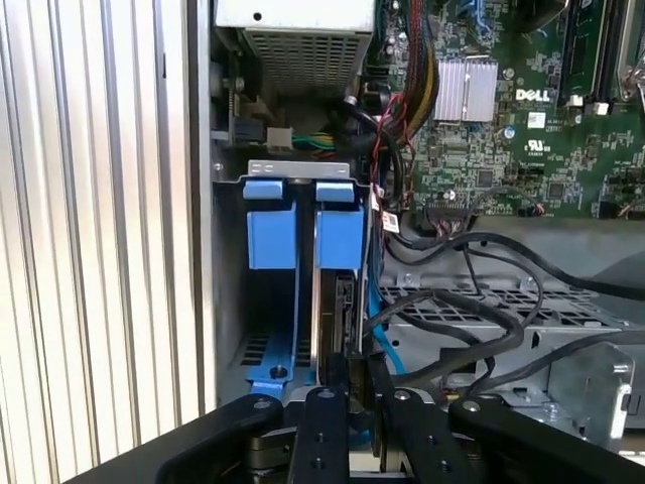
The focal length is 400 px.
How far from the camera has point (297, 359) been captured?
0.23 metres

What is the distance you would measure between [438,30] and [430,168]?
10.0 cm

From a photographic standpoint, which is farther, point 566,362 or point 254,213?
point 566,362

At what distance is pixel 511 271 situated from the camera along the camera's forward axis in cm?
33.4

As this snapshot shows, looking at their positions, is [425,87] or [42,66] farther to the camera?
[42,66]

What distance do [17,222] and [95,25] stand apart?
6.67 inches

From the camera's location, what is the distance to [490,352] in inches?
9.19

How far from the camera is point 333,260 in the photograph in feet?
0.59

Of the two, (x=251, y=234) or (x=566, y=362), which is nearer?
(x=251, y=234)

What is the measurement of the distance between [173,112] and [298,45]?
0.18 metres

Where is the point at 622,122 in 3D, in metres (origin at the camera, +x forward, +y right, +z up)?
(0.306, 0.233, 0.097)

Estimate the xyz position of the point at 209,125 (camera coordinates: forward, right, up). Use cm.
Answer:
(15.8, -4.5, 4.8)

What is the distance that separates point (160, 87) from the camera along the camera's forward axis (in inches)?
12.33

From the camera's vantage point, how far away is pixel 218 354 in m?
0.19

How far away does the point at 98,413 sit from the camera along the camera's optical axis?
352mm

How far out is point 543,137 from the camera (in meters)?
0.31

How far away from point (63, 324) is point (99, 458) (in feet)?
0.42

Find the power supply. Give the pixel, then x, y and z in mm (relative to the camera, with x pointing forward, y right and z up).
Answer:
(296, 40), at (167, -11, 87)
